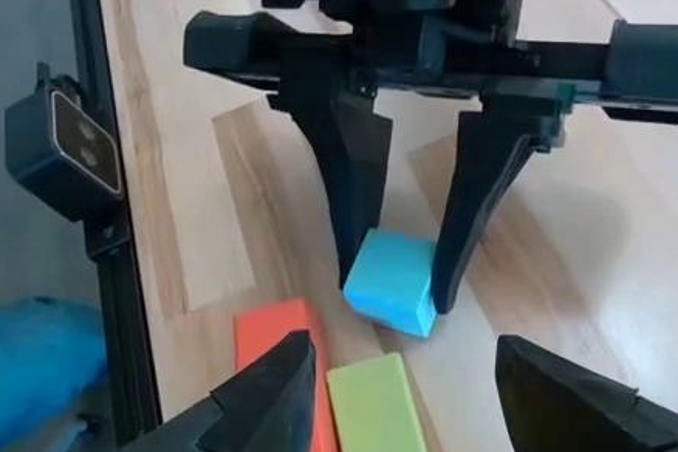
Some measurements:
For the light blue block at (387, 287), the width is 31 mm.
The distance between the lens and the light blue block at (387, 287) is 186 mm.
